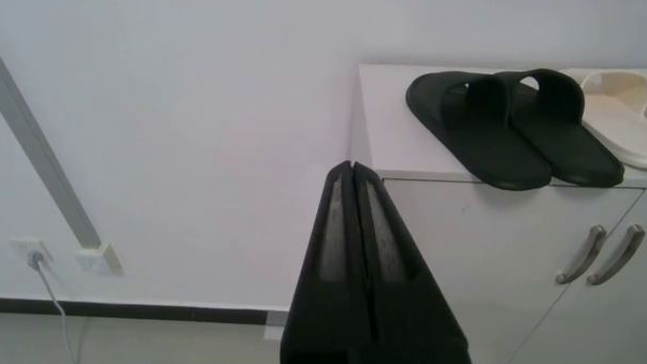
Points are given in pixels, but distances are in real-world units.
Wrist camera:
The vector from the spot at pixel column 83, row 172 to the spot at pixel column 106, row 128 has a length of 3.5 in.
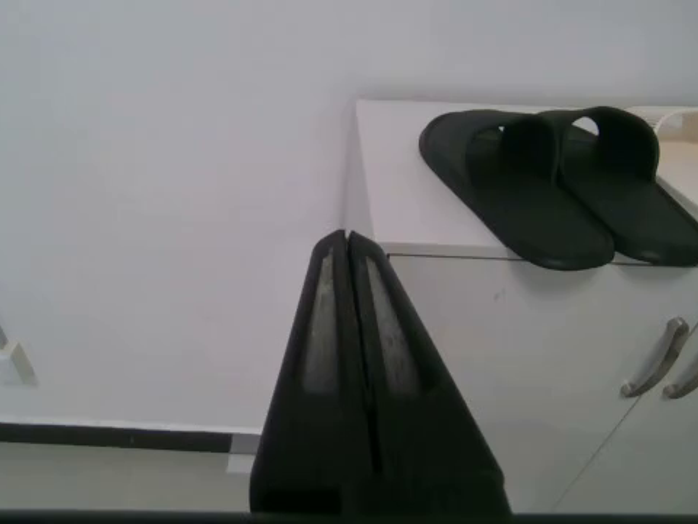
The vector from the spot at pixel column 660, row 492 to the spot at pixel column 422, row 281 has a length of 13.0 in.
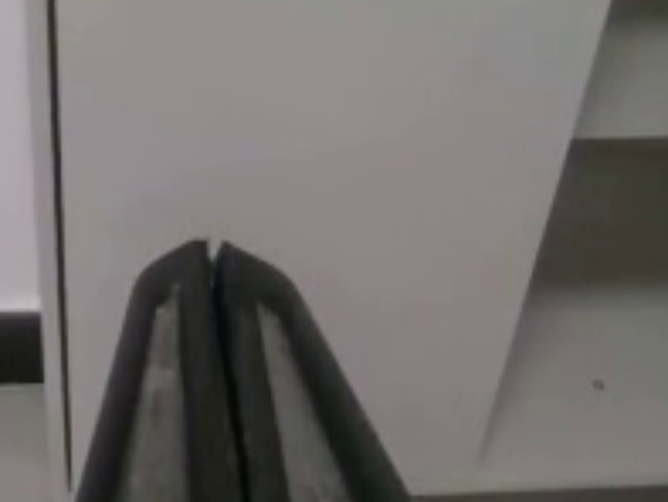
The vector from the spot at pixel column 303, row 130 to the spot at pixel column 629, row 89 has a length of 6.4 in.
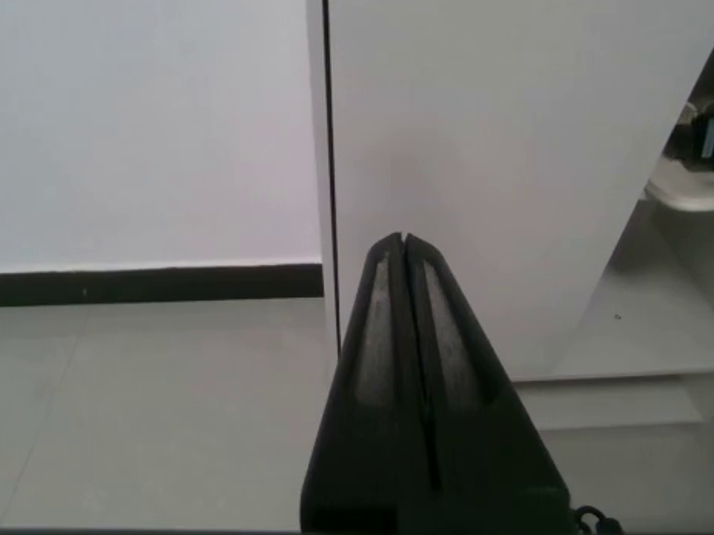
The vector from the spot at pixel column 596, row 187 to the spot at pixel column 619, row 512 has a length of 12.8 in.
